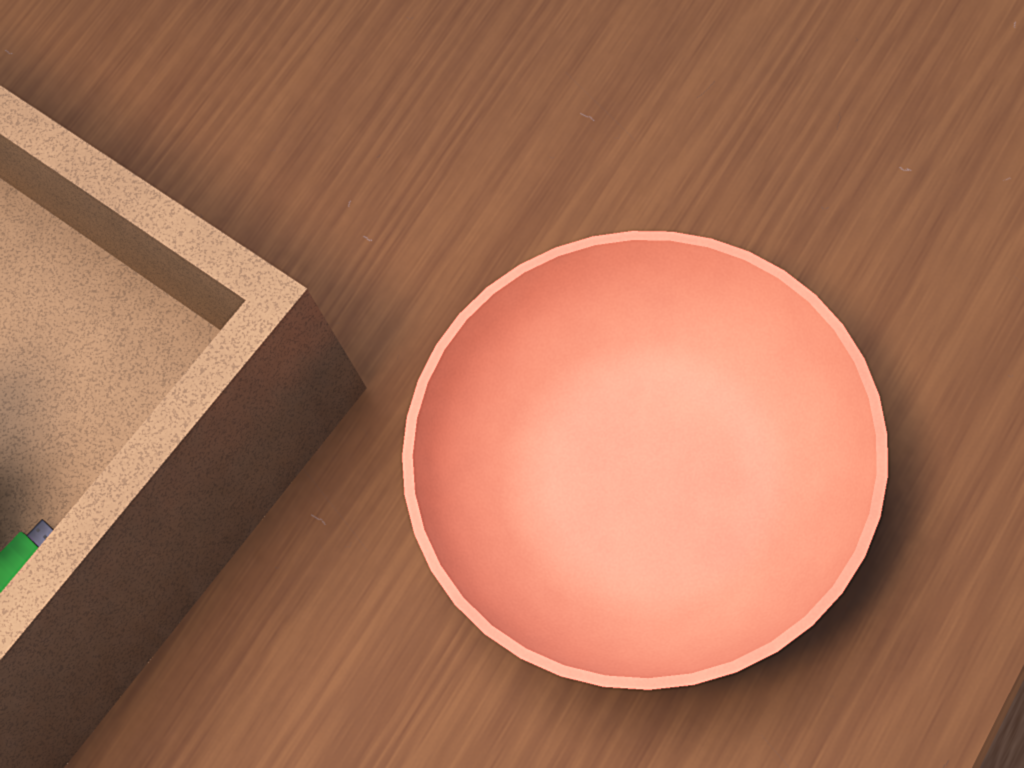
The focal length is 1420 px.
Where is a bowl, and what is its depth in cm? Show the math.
Position in the image: (645, 460)
Edges: (478, 627), (812, 293)
Size in pixels = √((812 - 478)² + (627 - 293)²) = 472 px
Actual size ≈ 13.7 cm
Distance from the camera = focal length × actual size / size in pixels = 1420 × 13.7 / 472 = 41.2 cm
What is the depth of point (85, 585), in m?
0.379
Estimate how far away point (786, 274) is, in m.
0.418
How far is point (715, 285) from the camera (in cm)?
43.2
